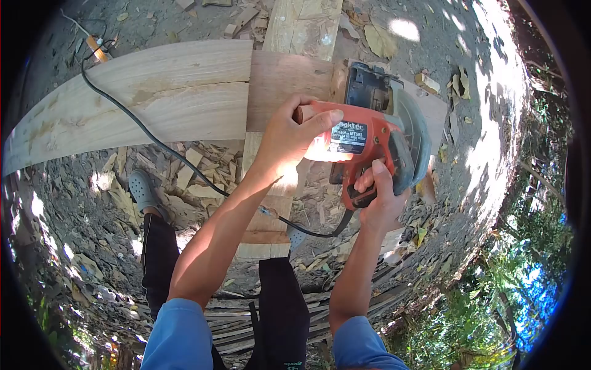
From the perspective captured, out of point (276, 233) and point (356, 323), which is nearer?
point (356, 323)

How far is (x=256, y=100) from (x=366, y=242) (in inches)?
13.12

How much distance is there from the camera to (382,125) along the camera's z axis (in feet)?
0.796

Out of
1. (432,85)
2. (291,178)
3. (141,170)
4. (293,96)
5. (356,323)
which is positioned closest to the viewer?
(293,96)

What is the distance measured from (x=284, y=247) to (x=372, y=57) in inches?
34.89

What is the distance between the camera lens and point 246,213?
0.243 metres

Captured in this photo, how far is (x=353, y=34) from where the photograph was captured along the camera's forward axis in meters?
0.569

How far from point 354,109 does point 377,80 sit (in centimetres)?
12.8

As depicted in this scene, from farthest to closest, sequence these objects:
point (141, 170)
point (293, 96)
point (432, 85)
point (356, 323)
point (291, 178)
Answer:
point (432, 85), point (141, 170), point (291, 178), point (356, 323), point (293, 96)

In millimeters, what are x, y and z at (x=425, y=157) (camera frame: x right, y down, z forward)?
(214, -41, 246)

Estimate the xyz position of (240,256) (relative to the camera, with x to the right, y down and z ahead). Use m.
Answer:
(-0.167, 0.238, 0.571)

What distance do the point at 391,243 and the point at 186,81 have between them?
3.829ft

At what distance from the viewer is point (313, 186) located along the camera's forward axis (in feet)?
2.738

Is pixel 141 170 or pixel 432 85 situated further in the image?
pixel 432 85

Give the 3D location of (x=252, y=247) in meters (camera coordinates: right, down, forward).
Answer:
(-0.125, 0.204, 0.572)

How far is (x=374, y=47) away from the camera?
640mm

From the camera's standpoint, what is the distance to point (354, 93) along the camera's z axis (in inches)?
12.38

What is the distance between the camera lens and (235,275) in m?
0.938

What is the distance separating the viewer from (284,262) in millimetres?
757

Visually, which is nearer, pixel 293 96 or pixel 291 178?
pixel 293 96

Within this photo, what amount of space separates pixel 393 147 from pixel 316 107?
11.9cm

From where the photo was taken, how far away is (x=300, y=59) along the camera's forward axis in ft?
1.077

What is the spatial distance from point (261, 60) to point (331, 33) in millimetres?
224
